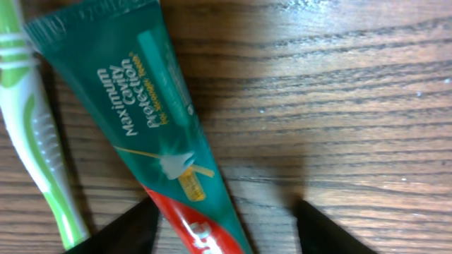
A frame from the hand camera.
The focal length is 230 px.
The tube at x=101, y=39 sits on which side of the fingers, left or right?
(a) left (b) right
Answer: a
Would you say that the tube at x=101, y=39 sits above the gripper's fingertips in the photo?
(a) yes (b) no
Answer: a
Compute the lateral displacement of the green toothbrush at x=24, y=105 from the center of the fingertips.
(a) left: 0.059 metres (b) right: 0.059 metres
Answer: a
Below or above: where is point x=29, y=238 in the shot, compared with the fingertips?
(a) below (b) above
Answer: a
